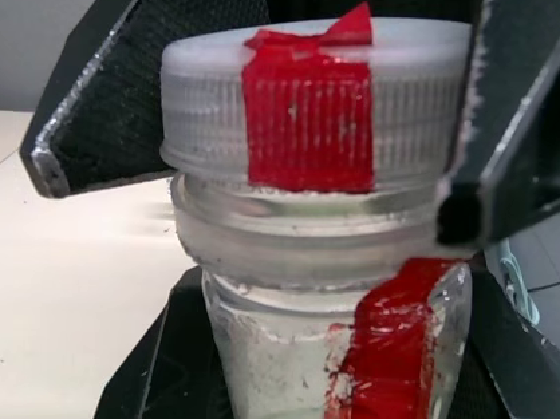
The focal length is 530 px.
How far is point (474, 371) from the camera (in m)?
0.06
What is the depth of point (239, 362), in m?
0.06
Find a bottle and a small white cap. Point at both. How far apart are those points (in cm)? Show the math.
Bottle: at (319, 375), depth ~ 5.9 cm
Small white cap: at (200, 149), depth ~ 5.7 cm
Gap in the image plane ~ 2.8 cm
Depth gap = 5.9 - 5.7 = 0.2 cm
Straight-line distance = sqrt(gap in the image plane**2 + depth gap**2) = sqrt(2.8**2 + 0.2**2) = 2.8 cm
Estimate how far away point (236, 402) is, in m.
0.07
